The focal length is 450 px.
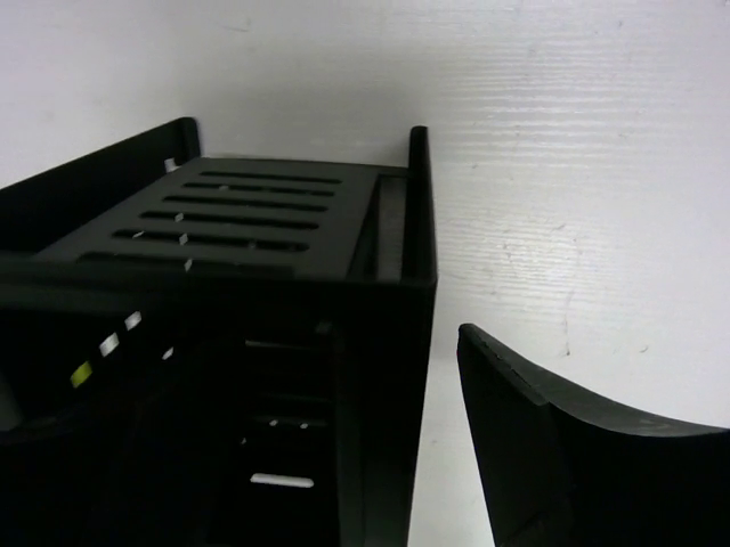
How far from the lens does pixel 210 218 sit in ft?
0.456

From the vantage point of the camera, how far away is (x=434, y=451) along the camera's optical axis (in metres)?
0.285

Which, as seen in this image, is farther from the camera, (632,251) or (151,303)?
(632,251)

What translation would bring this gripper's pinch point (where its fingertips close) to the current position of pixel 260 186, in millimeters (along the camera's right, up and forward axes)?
(-34, 52, 16)

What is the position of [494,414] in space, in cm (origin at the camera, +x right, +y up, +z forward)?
(3.0, -3.2, 10.6)

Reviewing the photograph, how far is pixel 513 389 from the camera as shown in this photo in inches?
3.61

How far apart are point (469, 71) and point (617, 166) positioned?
7.4 cm

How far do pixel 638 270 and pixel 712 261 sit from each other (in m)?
0.031

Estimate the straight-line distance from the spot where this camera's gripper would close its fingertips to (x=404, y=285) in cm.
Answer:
7.2

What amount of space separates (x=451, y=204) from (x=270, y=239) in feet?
0.339

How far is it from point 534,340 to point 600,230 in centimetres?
6.5

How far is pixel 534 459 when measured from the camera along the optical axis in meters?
0.082

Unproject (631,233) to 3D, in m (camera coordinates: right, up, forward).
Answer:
(0.118, 0.020, 0.199)

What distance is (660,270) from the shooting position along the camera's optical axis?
207 mm

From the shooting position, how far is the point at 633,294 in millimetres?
214

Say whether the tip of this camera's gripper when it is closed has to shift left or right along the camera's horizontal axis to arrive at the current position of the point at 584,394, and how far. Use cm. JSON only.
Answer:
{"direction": "right", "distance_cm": 4.7}

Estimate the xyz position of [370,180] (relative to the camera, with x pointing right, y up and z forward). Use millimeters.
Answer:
(1, 37, 176)

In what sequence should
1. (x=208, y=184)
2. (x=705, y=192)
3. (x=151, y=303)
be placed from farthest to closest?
1. (x=705, y=192)
2. (x=208, y=184)
3. (x=151, y=303)

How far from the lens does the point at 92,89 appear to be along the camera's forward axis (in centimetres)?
19.3

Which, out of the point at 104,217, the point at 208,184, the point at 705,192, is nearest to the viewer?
the point at 104,217

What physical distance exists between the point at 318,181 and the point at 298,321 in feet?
0.330

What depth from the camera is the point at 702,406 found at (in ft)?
0.800

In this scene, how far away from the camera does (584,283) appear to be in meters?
0.214

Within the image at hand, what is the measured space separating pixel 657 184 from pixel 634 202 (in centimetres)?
1.1

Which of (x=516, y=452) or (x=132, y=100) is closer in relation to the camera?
(x=516, y=452)

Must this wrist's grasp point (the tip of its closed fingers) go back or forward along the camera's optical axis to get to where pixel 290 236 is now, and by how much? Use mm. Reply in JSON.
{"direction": "back", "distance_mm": 23}

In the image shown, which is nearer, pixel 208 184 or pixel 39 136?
pixel 208 184
